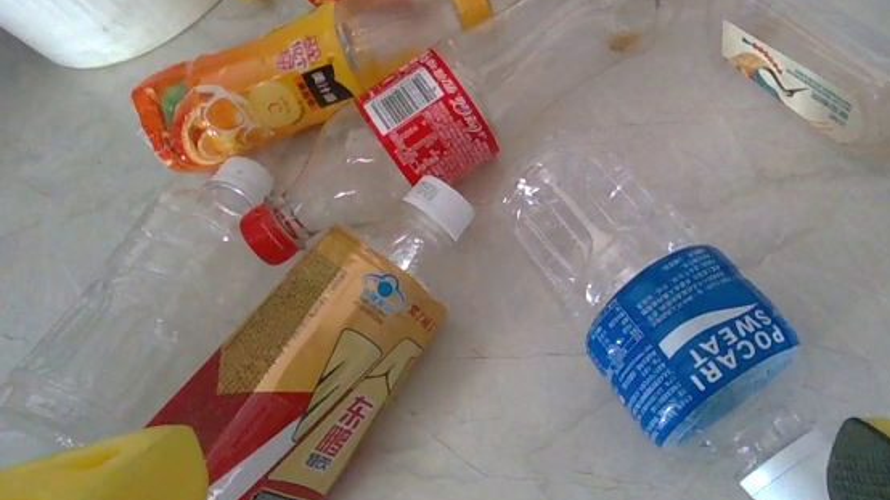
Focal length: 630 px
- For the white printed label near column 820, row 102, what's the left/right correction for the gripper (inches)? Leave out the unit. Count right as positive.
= +5.1
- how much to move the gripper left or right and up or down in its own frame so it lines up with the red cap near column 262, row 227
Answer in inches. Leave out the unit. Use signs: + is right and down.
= -4.7, +2.5
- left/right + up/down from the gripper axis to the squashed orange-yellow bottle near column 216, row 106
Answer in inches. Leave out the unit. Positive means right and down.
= -6.3, +0.9
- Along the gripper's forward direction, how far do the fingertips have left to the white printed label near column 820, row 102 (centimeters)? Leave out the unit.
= 19.1
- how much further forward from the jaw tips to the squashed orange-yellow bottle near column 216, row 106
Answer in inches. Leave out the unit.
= 10.3
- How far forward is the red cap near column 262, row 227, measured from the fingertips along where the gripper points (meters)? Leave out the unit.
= 0.199
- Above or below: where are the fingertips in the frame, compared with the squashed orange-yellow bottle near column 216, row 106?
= below
